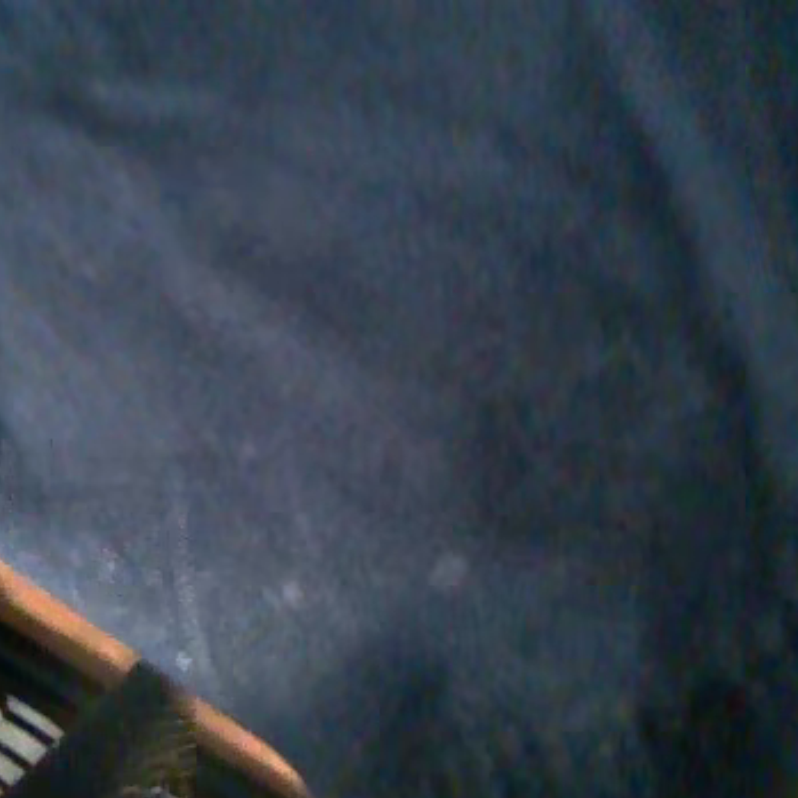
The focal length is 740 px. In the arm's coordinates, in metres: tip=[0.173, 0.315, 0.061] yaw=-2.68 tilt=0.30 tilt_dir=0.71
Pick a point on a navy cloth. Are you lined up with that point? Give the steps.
Navy cloth: pixel (426, 332)
Going straight down, the gripper lands at: (394, 435)
Offset right in the picture ~ 0.004 m
Offset up in the picture ~ 0.021 m
Picture right, in the arm's axes = (cos(yaw), sin(yaw)) = (cos(-2.68), sin(-2.68)) = (-0.895, -0.445)
Picture up, in the arm's axes = (-sin(yaw), cos(yaw)) = (0.445, -0.895)
Move = offset right * picture right + offset up * picture up = 0.004 * (-0.895, -0.445) + 0.021 * (0.445, -0.895) = (0.006, -0.021) m
Target = tip + move = (0.173, 0.315) + (0.006, -0.021) = (0.179, 0.294) m
Distance to move = sqrt(0.006**2 + (-0.021)**2) = 0.022 m
Lined up (within 0.02 m)? 0.022 >= 0.02, so no
